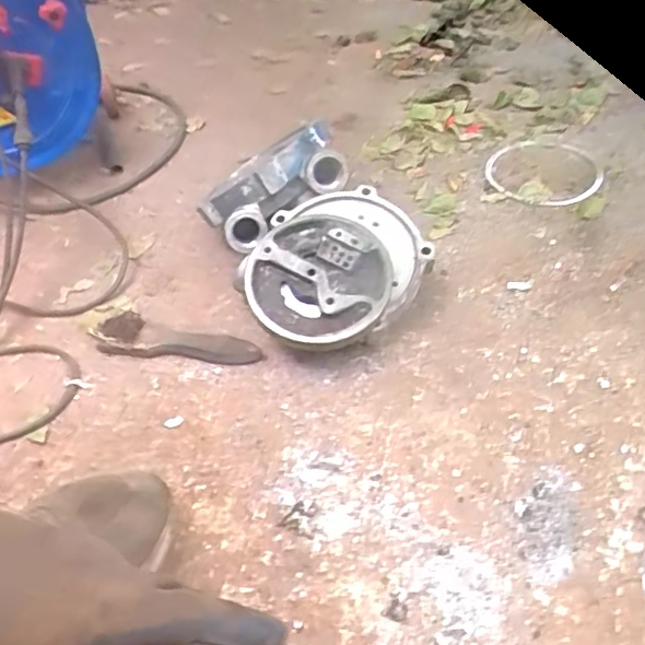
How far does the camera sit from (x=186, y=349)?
27.03 inches

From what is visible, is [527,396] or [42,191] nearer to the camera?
[527,396]

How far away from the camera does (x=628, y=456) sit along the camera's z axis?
55.8cm

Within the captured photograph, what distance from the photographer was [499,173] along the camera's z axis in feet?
2.755

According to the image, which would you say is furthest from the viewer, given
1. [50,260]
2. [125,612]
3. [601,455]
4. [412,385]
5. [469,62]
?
[469,62]

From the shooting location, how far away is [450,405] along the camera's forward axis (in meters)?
0.615

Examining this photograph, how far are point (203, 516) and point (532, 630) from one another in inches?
11.18

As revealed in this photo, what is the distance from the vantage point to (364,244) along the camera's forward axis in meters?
0.657

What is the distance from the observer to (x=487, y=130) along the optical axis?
2.955ft

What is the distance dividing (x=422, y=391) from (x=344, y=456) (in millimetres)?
106

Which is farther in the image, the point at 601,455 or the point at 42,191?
the point at 42,191

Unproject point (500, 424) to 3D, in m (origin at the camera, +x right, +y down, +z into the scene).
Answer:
(0.168, 0.097, 0.592)

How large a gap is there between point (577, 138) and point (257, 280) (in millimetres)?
518

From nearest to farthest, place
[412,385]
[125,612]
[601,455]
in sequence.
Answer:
[125,612], [601,455], [412,385]

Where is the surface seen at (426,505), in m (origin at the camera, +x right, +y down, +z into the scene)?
(0.091, 0.160, 0.549)

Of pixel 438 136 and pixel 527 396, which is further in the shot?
pixel 438 136

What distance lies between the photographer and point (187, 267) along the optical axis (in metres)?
0.797

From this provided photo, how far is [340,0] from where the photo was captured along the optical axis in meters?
1.251

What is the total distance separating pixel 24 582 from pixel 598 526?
0.439m

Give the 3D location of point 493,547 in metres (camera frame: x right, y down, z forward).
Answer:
(0.142, 0.186, 0.519)

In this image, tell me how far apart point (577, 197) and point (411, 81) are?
384 millimetres

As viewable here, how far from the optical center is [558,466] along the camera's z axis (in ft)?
1.837

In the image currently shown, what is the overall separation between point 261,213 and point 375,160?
26.7cm
